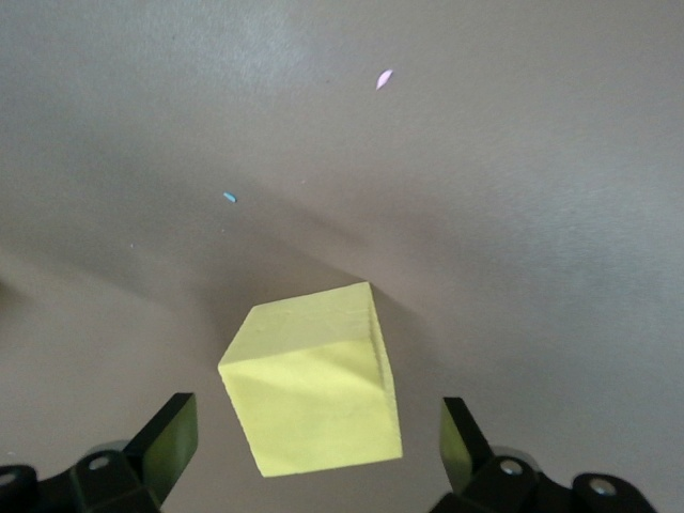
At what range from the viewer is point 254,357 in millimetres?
168

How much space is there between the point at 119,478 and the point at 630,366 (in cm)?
24.2

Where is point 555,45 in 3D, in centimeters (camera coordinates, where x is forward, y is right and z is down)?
(17.7, 9.1, -9.3)

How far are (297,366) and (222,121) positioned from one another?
118 millimetres

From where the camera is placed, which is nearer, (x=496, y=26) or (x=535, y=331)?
(x=496, y=26)

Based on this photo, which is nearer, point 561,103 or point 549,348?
point 561,103

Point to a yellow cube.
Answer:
(316, 391)

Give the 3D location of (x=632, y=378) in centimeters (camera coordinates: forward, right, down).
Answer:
(22.4, 15.7, 6.4)

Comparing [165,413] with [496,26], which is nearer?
[165,413]

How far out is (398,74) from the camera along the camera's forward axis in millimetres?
184

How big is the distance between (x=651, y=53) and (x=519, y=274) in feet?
0.360

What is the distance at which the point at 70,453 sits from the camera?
262 mm

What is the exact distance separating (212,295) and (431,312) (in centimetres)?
11.7

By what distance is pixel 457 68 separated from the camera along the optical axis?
0.599 ft

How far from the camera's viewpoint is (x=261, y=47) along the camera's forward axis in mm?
184

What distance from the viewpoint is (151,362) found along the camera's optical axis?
23.8 centimetres

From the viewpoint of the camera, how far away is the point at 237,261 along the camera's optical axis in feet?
0.709

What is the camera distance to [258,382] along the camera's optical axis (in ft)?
0.554
